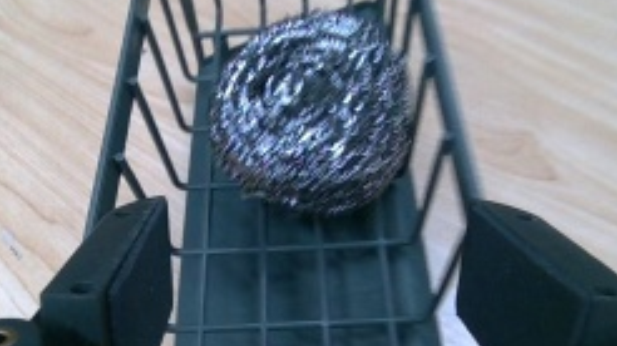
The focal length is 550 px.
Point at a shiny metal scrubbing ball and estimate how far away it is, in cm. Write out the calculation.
Position in the image: (314, 109)
Edge pixels: (211, 112), (412, 112)
Span in the image = 412 - 211 = 201 px
Physical span ≈ 6.1 cm
Distance from the camera = focal length * physical span / span in the image = 550 * 6.1 / 201 = 16.7 cm
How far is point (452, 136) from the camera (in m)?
0.134
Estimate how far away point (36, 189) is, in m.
0.263
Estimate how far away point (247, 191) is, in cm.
16.7
